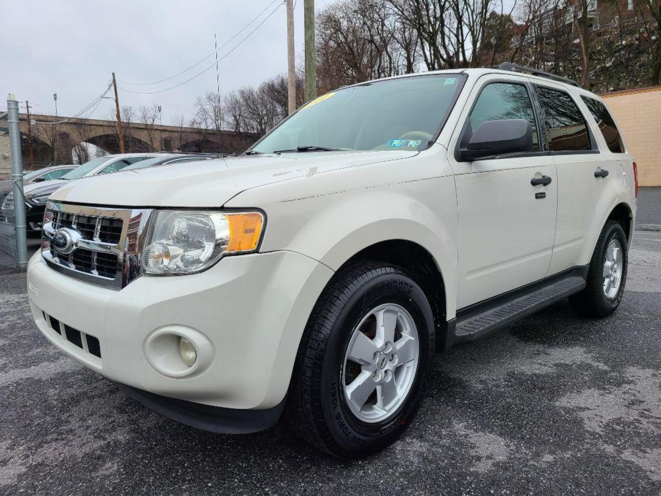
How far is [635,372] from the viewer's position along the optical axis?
294cm

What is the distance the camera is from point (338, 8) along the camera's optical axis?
3181 centimetres

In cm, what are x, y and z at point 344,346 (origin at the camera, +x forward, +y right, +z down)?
(186, 6, 38)

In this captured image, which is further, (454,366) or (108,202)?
(454,366)

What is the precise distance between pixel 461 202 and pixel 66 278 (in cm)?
183

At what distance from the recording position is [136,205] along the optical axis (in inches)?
69.1

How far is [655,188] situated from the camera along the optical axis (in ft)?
59.0

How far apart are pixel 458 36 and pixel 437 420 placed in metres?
28.6

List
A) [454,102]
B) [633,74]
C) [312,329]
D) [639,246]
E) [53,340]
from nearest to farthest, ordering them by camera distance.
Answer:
1. [312,329]
2. [53,340]
3. [454,102]
4. [639,246]
5. [633,74]

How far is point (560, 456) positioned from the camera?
81.0 inches

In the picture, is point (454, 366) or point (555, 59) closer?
point (454, 366)

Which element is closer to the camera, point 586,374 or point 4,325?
point 586,374

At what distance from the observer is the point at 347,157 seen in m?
2.22

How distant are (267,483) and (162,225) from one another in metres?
1.08

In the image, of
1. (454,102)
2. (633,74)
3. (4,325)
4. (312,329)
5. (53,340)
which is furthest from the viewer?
(633,74)

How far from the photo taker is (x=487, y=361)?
3133mm

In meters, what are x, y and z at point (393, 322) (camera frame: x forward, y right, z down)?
(2.08, 0.27, 0.32)

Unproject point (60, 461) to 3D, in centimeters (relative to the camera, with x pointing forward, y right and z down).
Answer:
(206, -115, 91)

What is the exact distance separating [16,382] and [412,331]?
2386mm

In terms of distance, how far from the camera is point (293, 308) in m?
1.68

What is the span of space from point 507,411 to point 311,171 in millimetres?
1583

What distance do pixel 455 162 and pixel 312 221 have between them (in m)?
0.99

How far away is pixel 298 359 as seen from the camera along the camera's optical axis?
1777 millimetres
